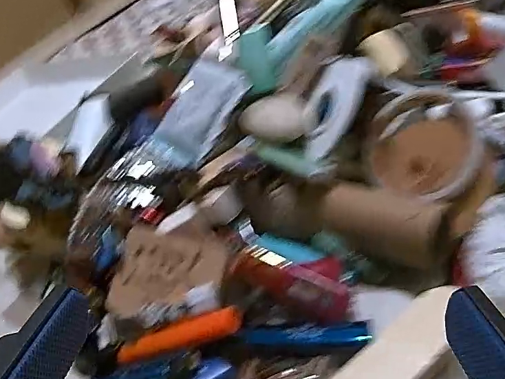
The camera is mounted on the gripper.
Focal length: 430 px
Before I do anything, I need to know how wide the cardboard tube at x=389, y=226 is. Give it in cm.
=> Just about 4.2 cm.
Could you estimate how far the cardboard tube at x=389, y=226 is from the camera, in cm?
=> Maybe 24.6 cm.
